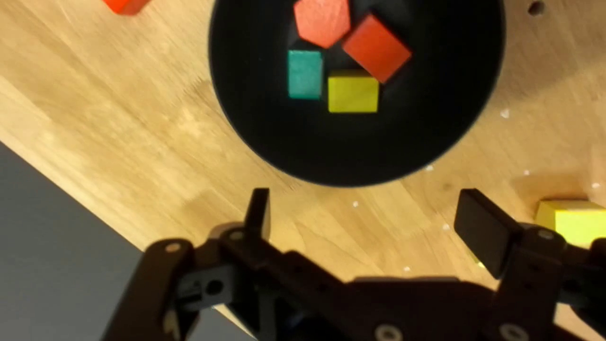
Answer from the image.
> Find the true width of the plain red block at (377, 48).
38 mm wide.
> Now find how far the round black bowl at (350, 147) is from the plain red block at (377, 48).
Just about 82 mm.
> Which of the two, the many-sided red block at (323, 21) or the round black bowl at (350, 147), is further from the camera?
The round black bowl is the more distant one.
